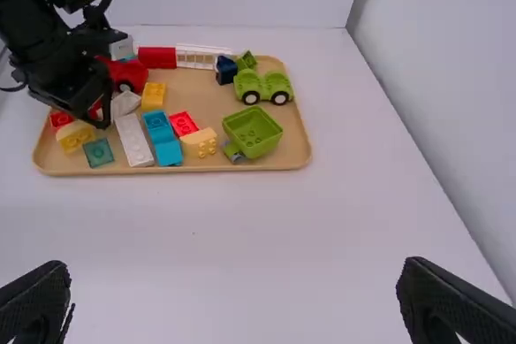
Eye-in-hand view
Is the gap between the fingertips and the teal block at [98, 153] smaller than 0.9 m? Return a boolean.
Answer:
True
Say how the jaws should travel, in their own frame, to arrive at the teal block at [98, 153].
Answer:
Left 0.185 m, then down 0.131 m, then forward 0.345 m
